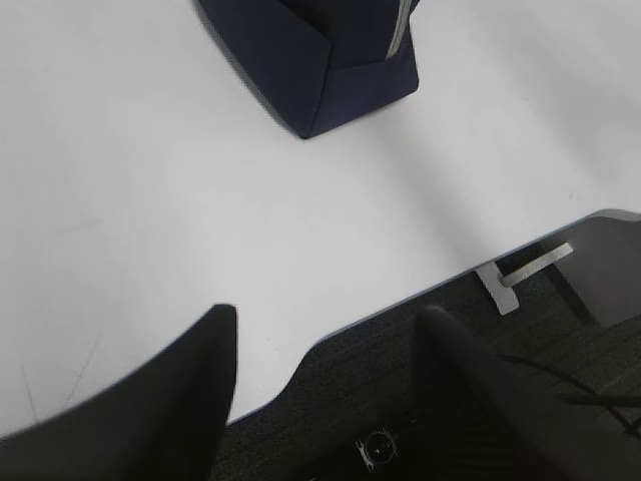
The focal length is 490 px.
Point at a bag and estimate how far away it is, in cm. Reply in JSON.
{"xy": [311, 51], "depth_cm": 38.3}
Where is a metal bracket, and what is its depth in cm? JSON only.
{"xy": [511, 282], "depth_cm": 126.4}
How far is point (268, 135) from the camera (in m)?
0.457
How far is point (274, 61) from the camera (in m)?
0.424
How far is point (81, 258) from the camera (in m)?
0.376
